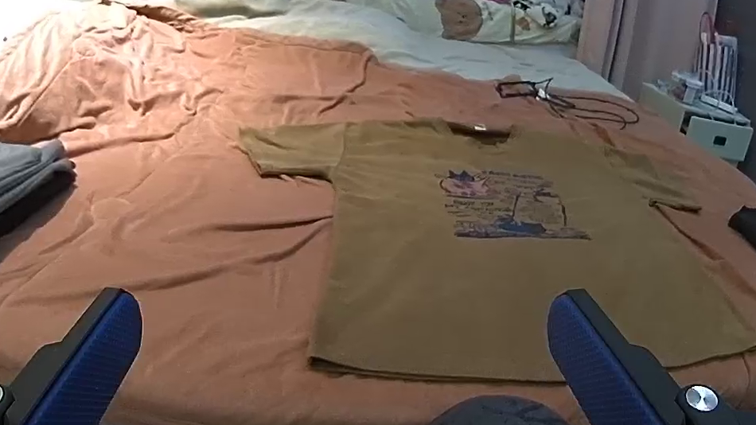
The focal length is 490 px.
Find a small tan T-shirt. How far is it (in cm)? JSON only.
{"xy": [462, 229], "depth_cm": 60.5}
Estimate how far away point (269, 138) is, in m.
0.83
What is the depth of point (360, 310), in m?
0.44
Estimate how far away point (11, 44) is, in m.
0.74
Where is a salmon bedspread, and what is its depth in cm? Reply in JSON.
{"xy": [148, 93], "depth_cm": 90.2}
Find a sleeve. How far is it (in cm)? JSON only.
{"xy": [307, 150], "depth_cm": 80.0}
